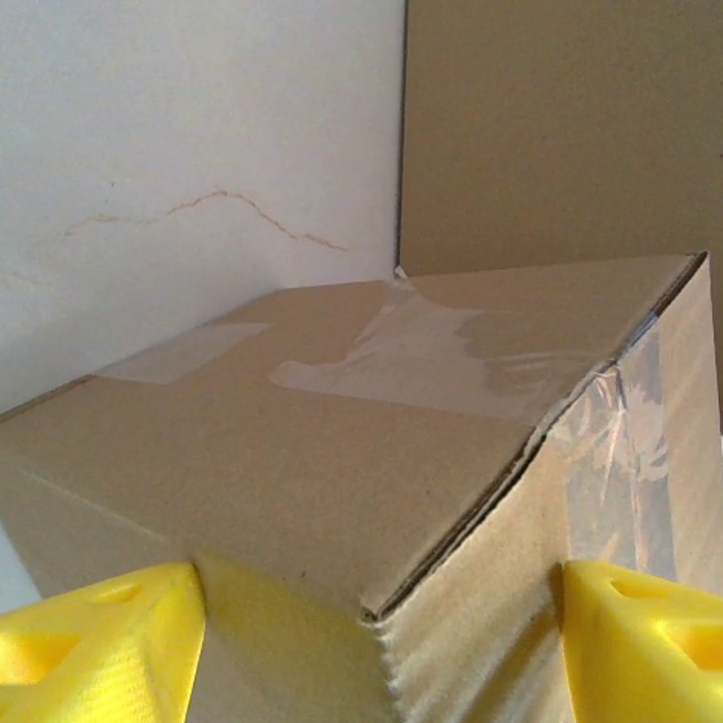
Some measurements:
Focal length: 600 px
| fingertips to the box at pixel <333, 444> | 2.5cm |
| the carton at pixel <592, 138> L-R distance from jaws | Right: 8.7cm |
| fingers-to-carton at pixel <592, 138> vertical offset, tool frame | Up: 5.1cm |
| jaw tips to the carton at pixel <592, 138> forward along the tool axis | 18.4cm |
